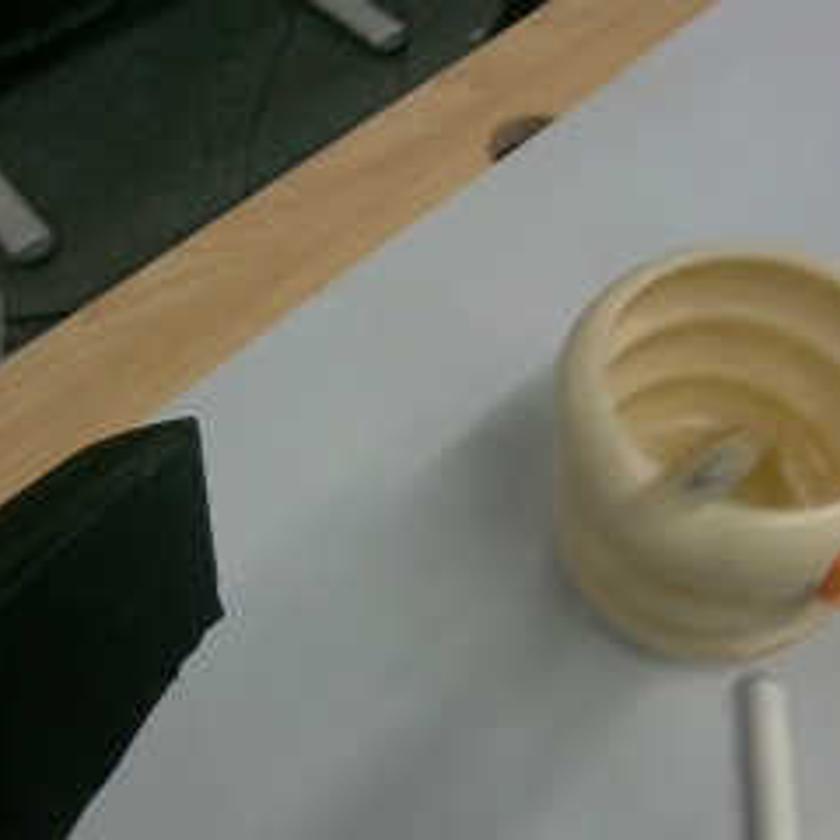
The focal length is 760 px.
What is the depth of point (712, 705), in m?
0.244
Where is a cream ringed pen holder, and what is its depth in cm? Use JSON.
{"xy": [754, 407], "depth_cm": 26.3}
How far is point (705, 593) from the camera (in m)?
0.190
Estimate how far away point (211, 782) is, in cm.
24.0
